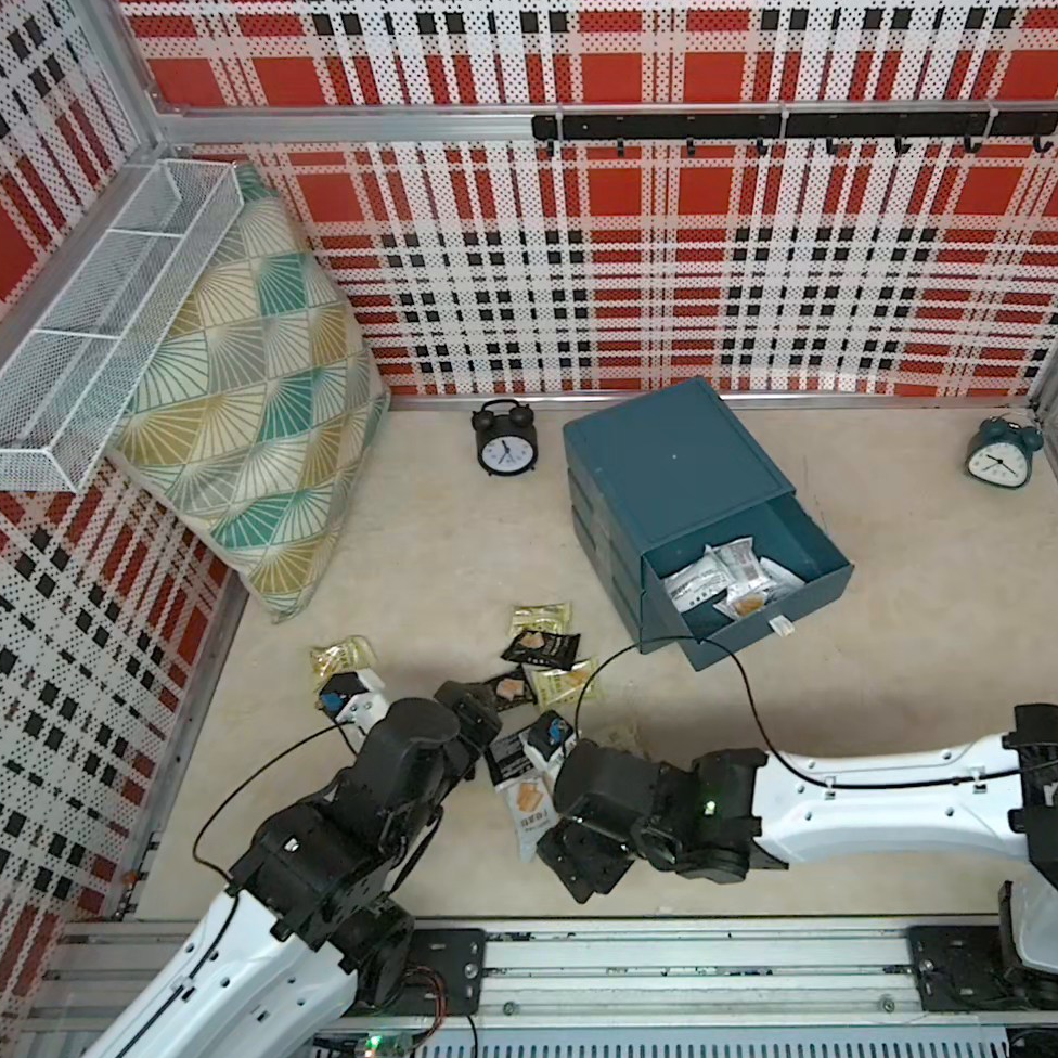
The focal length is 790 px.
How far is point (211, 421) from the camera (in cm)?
82.7
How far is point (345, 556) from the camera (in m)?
1.057
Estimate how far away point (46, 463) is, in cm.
62.5
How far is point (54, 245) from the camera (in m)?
0.781
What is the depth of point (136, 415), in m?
0.761
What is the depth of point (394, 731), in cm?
58.5
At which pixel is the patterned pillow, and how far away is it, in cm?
(255, 435), 87.3 cm
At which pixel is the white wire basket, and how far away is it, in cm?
(47, 421), 69.9 cm
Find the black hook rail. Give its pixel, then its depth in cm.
(687, 130), 90.0 cm
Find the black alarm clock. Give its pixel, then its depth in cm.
(508, 441), 111.1 cm
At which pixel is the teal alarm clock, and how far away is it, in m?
(1002, 451), 1.093 m
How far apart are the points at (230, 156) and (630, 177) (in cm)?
48.5
